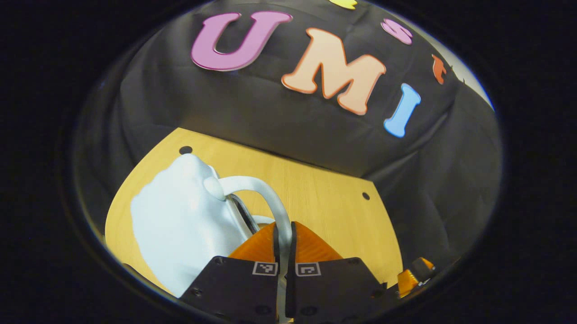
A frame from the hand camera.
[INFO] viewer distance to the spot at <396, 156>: 64 centimetres
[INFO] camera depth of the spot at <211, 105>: 46 centimetres
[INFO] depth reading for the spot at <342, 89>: 42 centimetres
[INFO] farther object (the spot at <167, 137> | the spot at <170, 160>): the spot at <167, 137>
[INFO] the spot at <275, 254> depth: 8 centimetres
